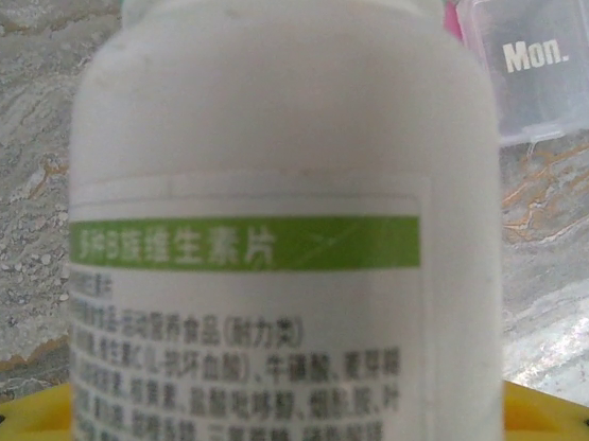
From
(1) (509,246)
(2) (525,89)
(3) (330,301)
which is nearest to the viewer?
(3) (330,301)

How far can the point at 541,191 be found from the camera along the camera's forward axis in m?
0.123

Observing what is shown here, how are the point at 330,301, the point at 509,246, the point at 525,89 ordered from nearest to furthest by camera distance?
the point at 330,301 → the point at 525,89 → the point at 509,246

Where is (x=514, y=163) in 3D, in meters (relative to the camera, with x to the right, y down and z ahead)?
(0.065, -0.017, 0.124)

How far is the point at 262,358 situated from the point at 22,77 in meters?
0.138

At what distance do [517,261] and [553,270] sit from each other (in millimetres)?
11

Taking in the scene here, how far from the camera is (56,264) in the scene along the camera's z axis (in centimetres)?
13.0

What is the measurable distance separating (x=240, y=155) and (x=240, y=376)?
0.023 metres

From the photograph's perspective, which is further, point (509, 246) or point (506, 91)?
point (509, 246)

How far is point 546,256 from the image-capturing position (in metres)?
0.123

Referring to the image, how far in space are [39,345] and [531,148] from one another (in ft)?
0.535

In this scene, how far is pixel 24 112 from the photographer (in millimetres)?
132

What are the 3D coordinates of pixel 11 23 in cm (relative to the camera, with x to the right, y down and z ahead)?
(-9.3, -6.4, 13.3)

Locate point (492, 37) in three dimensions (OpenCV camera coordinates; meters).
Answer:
(0.049, -0.045, 0.103)

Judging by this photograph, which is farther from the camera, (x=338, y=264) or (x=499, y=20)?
(x=499, y=20)

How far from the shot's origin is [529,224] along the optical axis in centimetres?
12.3

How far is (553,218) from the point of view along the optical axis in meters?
0.123

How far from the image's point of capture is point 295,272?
4.4 centimetres

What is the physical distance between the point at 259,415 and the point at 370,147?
31mm

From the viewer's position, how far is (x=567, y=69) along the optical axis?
10.2 centimetres

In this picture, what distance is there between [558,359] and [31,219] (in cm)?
16.7

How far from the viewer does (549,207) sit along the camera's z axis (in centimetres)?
12.3

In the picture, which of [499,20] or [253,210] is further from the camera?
[499,20]
